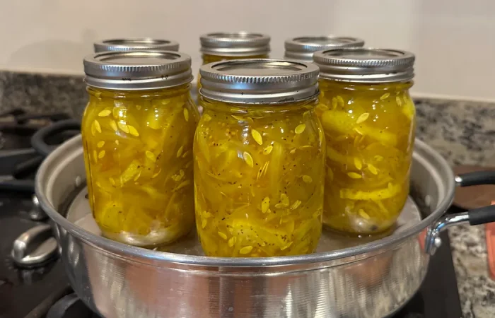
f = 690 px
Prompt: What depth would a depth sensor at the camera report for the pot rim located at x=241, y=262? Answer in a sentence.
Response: I'd estimate 39.5 centimeters.

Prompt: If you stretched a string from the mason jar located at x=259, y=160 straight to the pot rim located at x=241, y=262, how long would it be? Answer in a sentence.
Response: That's roughly 6.5 centimeters.

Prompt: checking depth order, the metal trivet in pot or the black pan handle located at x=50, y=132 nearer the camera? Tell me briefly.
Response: Closer: the metal trivet in pot

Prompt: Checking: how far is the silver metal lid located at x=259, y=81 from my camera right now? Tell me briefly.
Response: About 40.3 centimeters from the camera.

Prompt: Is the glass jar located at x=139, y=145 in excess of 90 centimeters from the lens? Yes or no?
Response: no

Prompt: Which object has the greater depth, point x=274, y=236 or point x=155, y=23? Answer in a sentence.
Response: Point x=155, y=23 is further away.

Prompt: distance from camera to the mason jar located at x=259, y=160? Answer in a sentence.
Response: It's 42.1 centimeters away.

